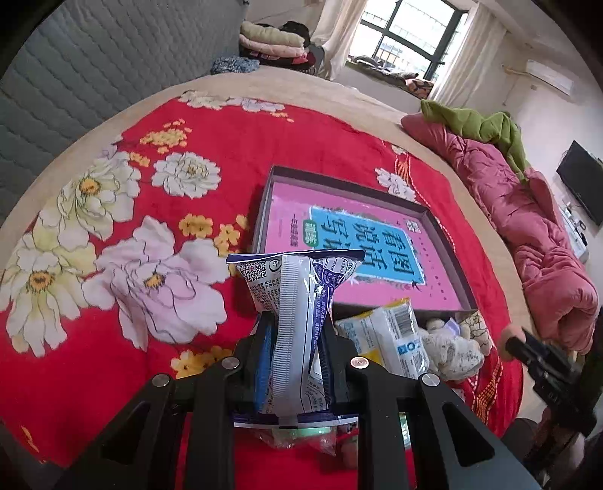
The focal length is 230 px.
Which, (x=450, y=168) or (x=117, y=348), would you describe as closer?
(x=117, y=348)

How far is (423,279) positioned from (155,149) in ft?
1.53

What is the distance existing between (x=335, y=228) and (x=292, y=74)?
53.96 inches

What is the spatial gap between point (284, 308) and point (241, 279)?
13.0 centimetres

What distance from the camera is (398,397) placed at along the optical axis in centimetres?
6.3

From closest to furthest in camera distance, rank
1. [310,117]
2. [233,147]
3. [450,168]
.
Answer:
[233,147]
[310,117]
[450,168]

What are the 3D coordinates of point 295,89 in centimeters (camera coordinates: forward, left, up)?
(82.8, 0.9, 74.0)

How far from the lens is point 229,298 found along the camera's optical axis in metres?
0.21

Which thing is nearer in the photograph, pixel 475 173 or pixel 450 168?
pixel 475 173

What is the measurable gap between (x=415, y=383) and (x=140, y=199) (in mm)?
317

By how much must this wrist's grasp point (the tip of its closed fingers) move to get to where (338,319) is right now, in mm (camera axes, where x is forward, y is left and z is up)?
(85, -39, -23)

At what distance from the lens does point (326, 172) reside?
0.41m

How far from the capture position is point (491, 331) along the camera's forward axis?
11.45 inches

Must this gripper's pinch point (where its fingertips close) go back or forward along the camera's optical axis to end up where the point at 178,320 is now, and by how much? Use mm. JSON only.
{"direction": "forward", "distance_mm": 32}

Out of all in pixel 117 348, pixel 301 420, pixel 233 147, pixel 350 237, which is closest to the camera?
pixel 301 420

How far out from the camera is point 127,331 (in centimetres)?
15.7

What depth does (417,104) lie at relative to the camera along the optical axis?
7.149ft

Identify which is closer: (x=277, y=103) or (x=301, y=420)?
(x=301, y=420)

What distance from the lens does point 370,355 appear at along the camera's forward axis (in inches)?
7.40

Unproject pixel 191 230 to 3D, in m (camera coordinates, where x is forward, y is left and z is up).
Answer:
(0.242, 0.119, 0.032)

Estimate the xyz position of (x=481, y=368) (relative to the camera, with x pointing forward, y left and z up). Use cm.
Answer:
(22.8, -26.6, -15.8)

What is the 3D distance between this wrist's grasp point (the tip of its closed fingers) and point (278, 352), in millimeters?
33

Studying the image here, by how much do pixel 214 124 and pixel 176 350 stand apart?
438 millimetres

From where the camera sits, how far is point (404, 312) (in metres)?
0.19

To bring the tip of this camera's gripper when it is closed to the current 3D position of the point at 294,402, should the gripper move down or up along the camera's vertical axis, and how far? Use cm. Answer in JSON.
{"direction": "down", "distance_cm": 3.2}

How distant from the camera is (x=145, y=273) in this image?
19.1cm

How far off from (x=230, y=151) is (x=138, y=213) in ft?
0.65
